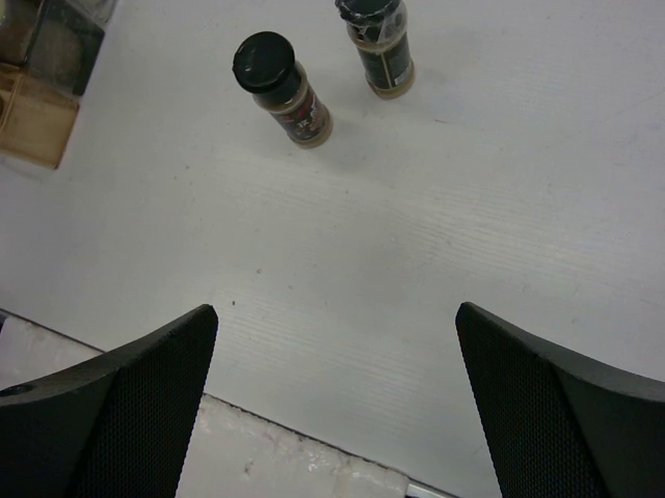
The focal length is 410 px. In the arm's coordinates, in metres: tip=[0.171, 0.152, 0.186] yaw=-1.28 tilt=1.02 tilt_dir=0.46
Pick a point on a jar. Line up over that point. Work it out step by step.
Jar: at (266, 70)
Going straight down, the gripper lands at: (396, 304)
Error right in the picture: about -0.064 m
Error up in the picture: about 0.142 m
Picture right, in the arm's axes = (cos(yaw), sin(yaw)) = (cos(-1.28), sin(-1.28)) = (0.287, -0.958)
Picture up, in the arm's axes = (-sin(yaw), cos(yaw)) = (0.958, 0.287)
Move = error right * picture right + error up * picture up = -0.064 * (0.287, -0.958) + 0.142 * (0.958, 0.287) = (0.118, 0.102) m
New position = tip + move = (0.171, 0.152) + (0.118, 0.102) = (0.289, 0.254) m
Length of the move = sqrt(0.118^2 + 0.102^2) = 0.156 m
Lined up already (within 0.02 m)? 0.156 >= 0.02, so no
